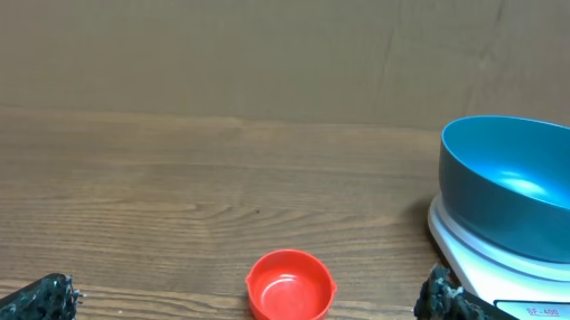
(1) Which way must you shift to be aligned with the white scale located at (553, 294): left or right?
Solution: Right.
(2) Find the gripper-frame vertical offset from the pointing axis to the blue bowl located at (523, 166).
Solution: 93 millimetres down.
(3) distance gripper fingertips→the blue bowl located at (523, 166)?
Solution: 400 millimetres.
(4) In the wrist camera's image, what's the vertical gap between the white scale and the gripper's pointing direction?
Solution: 140 millimetres down.
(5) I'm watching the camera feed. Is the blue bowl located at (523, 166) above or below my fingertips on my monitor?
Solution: Above.
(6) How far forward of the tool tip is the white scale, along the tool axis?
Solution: 136 millimetres.
